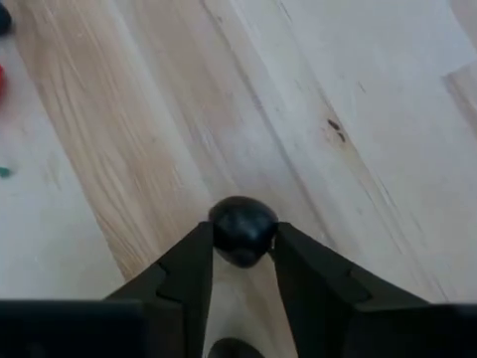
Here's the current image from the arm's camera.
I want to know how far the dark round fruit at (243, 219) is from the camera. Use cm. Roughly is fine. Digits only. 10
